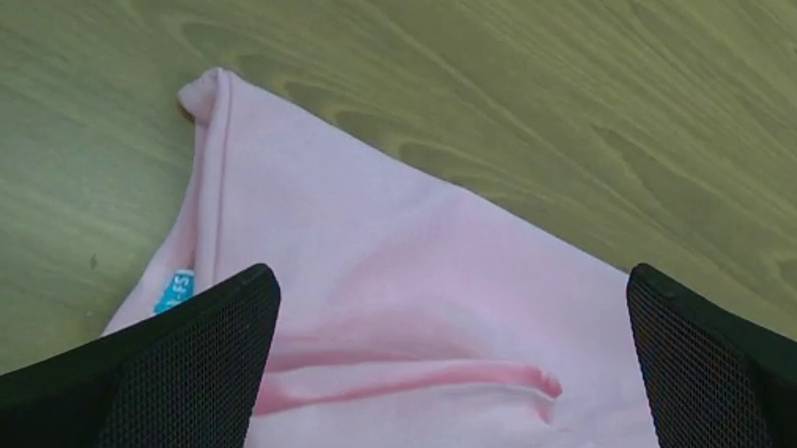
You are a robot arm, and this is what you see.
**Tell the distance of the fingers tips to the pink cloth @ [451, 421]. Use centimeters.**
13.5 cm

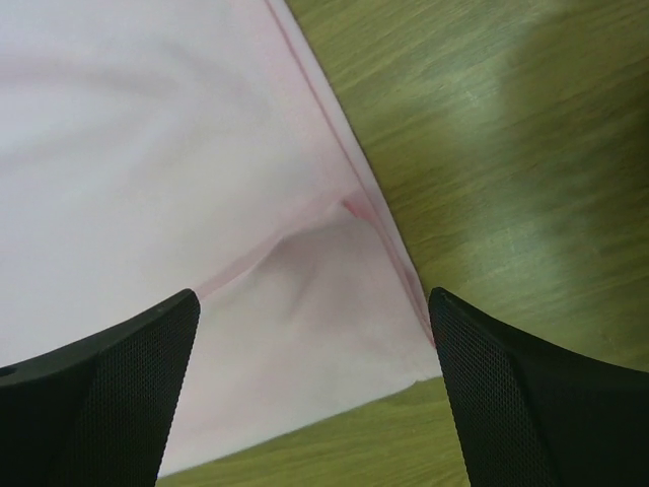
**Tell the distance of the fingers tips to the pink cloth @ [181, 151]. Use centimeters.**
11.3 cm

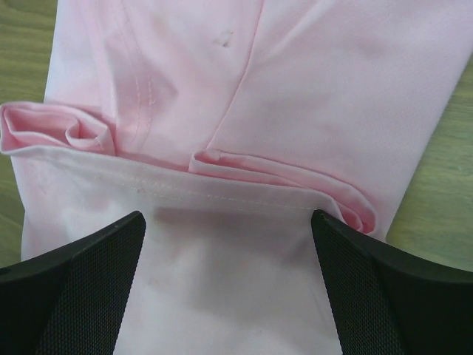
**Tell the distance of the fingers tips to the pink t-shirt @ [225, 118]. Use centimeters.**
5.3 cm

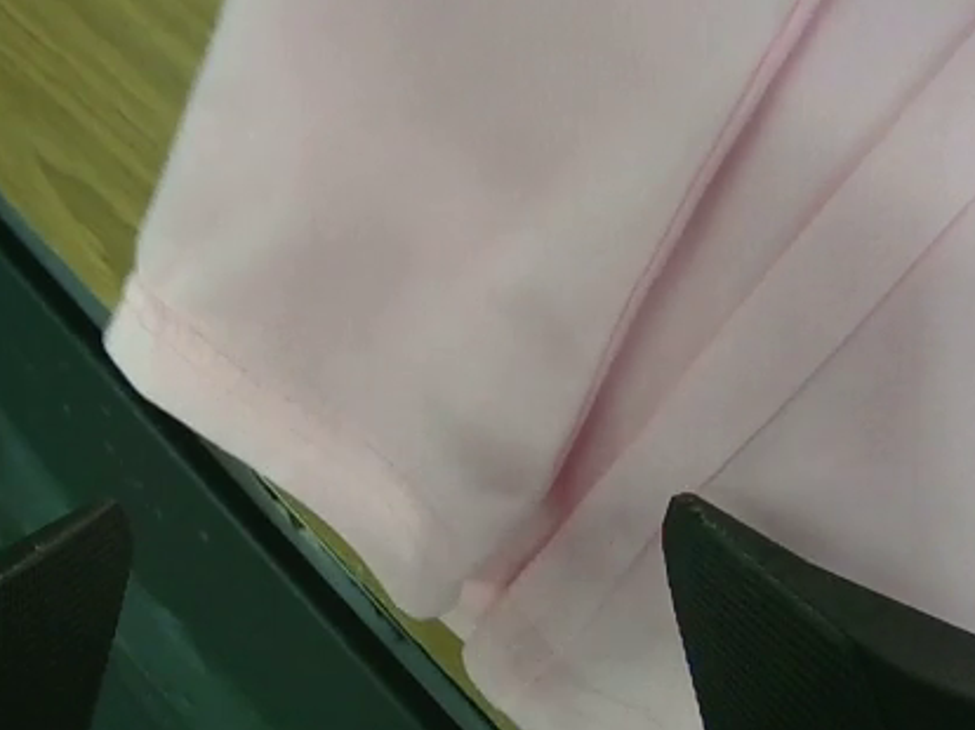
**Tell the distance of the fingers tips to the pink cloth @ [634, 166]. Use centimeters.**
7.3 cm

